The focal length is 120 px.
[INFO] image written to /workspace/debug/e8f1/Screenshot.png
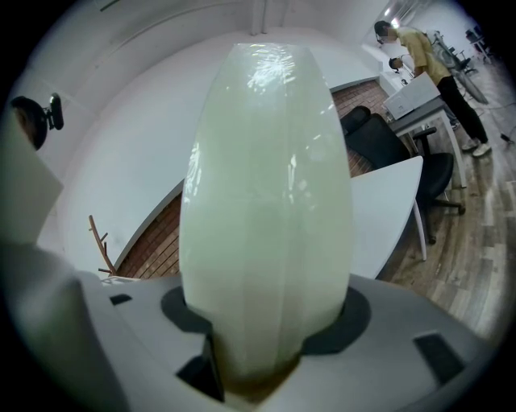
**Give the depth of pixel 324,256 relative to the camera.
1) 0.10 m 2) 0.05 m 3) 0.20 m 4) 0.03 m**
2) 0.05 m

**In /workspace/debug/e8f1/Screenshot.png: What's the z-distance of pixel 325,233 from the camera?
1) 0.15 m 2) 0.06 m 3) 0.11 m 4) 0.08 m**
2) 0.06 m

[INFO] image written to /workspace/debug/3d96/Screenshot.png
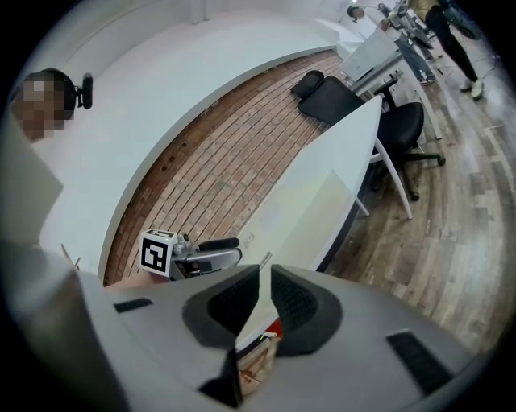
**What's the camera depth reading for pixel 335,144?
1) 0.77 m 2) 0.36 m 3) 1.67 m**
2) 0.36 m

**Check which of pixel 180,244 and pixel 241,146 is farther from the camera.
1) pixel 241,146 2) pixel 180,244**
1) pixel 241,146

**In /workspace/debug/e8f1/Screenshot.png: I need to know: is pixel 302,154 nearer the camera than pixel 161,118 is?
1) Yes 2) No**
1) Yes

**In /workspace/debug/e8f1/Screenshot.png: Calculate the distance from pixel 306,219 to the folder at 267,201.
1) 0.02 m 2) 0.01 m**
1) 0.02 m

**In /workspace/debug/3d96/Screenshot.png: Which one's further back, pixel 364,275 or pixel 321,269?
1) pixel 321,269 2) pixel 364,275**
1) pixel 321,269

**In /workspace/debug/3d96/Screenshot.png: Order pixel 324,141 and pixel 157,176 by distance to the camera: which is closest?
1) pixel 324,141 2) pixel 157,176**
1) pixel 324,141

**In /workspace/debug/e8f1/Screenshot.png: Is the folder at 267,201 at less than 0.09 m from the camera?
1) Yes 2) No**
1) Yes

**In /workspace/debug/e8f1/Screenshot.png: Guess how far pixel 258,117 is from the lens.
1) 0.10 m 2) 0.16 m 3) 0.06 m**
3) 0.06 m

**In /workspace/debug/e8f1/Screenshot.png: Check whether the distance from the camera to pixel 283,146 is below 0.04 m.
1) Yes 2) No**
2) No

